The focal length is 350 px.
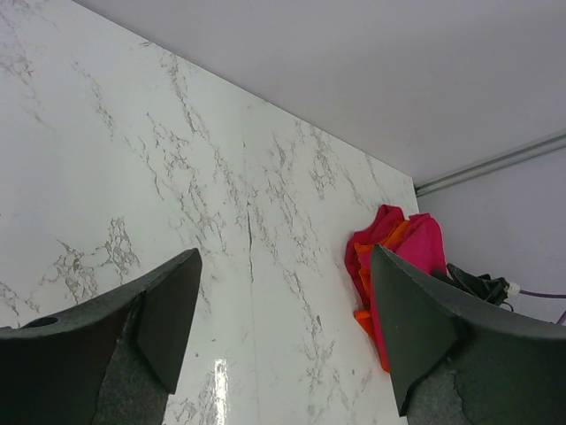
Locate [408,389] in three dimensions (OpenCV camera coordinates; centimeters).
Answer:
(3.6, 5.3, 10.4)

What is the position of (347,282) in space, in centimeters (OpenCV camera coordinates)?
(9.1, 10.5, 53.2)

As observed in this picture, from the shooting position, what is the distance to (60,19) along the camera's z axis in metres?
0.329

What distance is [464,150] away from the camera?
0.730 m

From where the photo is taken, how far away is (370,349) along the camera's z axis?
0.527 m

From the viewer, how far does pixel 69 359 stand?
0.060 m

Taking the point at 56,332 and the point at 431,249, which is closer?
the point at 56,332

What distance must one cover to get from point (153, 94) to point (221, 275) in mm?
213

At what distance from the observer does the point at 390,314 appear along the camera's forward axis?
0.397ft

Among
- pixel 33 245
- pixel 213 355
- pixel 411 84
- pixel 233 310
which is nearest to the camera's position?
pixel 33 245

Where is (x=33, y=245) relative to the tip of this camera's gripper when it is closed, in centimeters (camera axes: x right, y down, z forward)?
(-19.3, 0.6, 11.3)

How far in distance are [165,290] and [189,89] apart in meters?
0.367

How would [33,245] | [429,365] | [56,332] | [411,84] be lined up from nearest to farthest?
[56,332], [429,365], [33,245], [411,84]

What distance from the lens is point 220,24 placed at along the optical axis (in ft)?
1.279

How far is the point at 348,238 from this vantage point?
0.569 m

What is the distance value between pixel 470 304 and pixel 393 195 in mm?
685

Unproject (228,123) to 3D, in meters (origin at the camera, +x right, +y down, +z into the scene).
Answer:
(-0.077, -0.117, 0.450)

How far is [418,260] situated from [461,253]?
0.989 ft

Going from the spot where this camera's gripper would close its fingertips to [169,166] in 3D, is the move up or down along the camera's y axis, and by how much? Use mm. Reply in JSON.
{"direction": "up", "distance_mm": 70}

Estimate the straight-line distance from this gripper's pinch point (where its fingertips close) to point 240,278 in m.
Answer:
0.253

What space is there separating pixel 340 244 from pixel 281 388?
0.776 ft

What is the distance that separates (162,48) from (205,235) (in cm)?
23.0

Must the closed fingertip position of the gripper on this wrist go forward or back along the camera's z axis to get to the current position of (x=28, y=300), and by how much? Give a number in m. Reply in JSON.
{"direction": "forward", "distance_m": 0.102}

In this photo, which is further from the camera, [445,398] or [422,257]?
[422,257]

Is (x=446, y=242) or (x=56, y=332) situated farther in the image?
(x=446, y=242)

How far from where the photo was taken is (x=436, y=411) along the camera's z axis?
0.277 feet

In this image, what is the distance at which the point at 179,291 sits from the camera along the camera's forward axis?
0.120 meters
